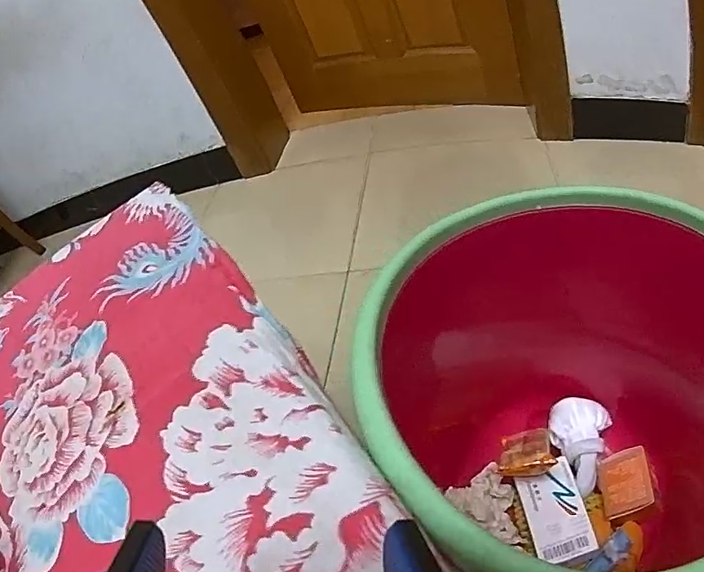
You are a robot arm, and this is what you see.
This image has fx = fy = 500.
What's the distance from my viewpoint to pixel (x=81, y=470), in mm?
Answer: 219 millimeters
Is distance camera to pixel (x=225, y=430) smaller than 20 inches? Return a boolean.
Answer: true
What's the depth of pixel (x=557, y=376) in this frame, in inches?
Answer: 15.8 inches
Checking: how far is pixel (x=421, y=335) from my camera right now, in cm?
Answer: 29.8 centimeters
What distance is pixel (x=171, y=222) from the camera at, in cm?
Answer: 36.5 centimeters
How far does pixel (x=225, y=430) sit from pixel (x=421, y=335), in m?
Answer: 0.135 meters
